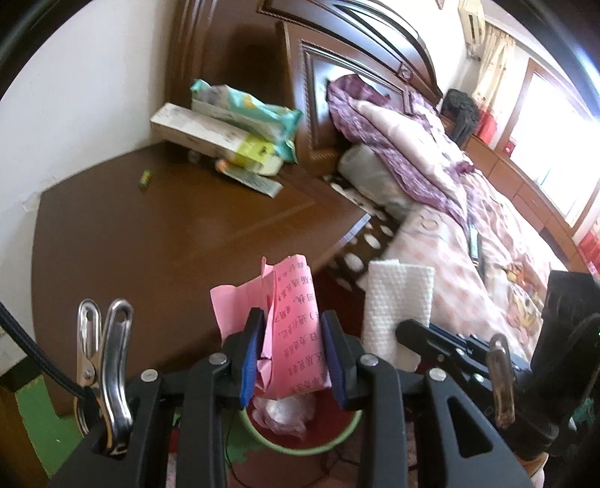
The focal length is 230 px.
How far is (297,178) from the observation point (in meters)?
0.36

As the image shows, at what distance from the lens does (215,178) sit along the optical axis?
31.1 cm

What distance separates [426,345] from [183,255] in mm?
220

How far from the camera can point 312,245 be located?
0.26 metres

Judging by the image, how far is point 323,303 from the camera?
0.48 m

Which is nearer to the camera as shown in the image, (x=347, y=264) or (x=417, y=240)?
(x=417, y=240)

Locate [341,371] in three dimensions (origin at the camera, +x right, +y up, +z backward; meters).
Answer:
(0.018, -0.041, -0.073)

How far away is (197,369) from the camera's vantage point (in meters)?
0.07

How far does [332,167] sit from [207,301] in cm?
41.5

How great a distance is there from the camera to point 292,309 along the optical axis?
11.2 cm

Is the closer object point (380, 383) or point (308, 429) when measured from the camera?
point (380, 383)

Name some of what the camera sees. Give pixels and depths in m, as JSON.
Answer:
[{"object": "wipes pack", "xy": [244, 112], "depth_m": 0.278}]

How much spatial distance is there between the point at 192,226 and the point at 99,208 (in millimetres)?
150

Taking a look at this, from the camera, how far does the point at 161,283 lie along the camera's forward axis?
0.18 metres

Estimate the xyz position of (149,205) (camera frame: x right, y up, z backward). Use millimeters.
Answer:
(-179, 64, -247)

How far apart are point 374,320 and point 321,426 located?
0.48 m

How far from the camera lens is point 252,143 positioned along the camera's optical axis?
31.4 cm
